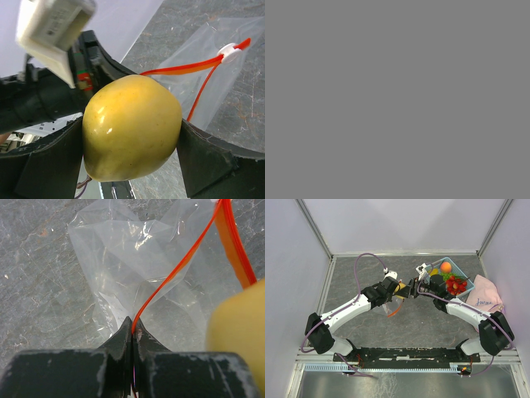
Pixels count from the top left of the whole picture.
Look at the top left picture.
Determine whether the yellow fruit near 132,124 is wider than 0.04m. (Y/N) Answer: Y
